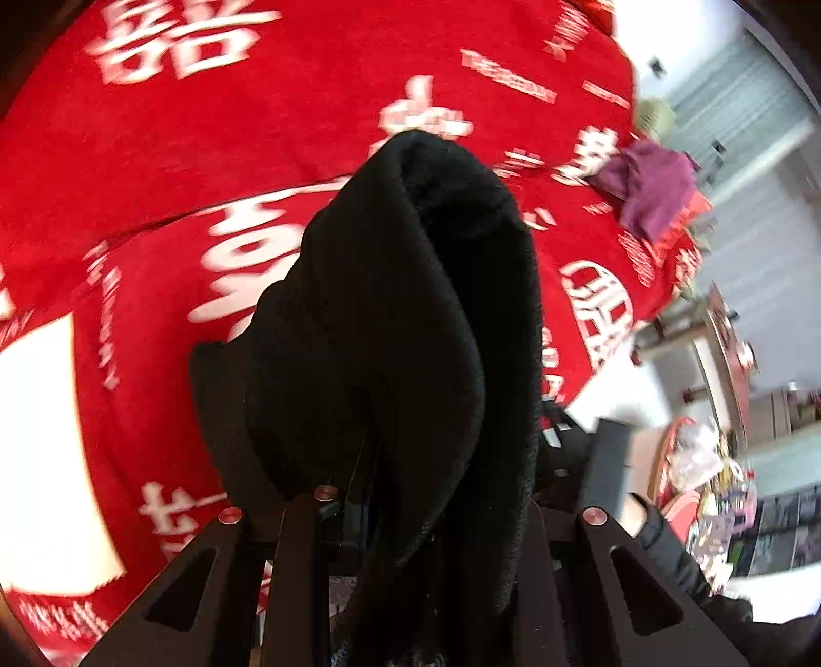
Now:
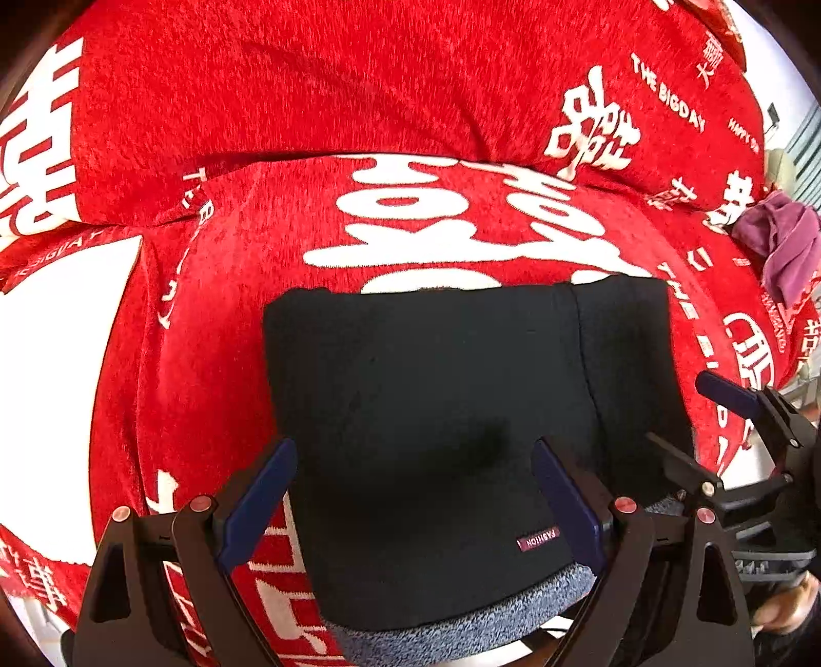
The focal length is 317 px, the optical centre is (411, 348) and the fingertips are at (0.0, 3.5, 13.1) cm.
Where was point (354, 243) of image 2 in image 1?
[220, 296]
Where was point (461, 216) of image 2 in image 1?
[297, 249]
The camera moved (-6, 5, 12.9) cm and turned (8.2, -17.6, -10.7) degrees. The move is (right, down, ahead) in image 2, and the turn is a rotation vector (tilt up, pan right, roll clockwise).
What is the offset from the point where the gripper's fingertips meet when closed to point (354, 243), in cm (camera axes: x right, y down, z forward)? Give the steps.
Same point in image 1: (220, 296)
Lens distortion: too large to triangulate
Depth by eye ≈ 27.0 cm
Right of the camera ≈ -5.2 cm
Down from the camera ≈ -9.3 cm
From the fingertips = (right, down, depth) - fingertips = (-5.2, -9.3, 27.0) - (0.0, 3.5, 13.1) = (-5.2, -12.8, 13.9) cm
Is that point where the fingertips would close? no
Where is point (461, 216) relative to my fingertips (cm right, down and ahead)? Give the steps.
Same point in image 1: (297, 249)
Lens distortion: small
With the camera's turn undone = (297, 249) rotated by (-8.2, 17.6, 10.7) degrees = (415, 292)
Disparity in y = 292 - 216 = 76 px
Pixels from centre = 292 - 348 = -56 px
Depth = (focal length × move down - pixels from centre × move ahead) / disparity = (317 × 5 - (-56) × 12.9) / 76 = (1585 - (-722.4)) / 76 = 2307.4 / 76 = 30.4 cm
Right of the camera ≈ 5.1 cm
Down from the camera ≈ -13.6 cm
From the fingertips = (right, down, depth) - fingertips = (5.1, -13.6, 30.4) - (0.0, 3.5, 13.1) = (5.1, -17.1, 17.3) cm
Is that point where the fingertips would close? no
